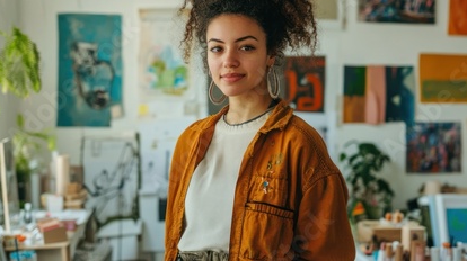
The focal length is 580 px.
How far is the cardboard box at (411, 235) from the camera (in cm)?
254.7
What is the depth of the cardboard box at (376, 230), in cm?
284.0
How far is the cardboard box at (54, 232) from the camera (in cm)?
264.5
